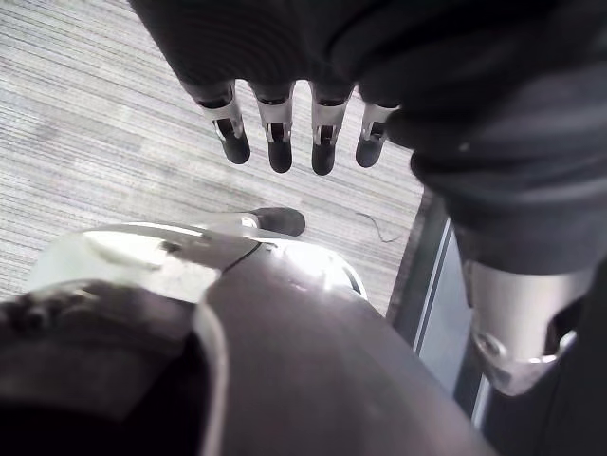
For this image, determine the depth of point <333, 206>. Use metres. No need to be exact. 0.60 m
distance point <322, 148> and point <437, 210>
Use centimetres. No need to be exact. 45 cm
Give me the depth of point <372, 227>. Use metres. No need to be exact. 0.61 m
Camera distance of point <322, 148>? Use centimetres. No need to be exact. 19 cm
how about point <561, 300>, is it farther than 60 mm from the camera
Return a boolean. true
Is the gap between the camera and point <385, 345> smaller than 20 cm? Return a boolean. true
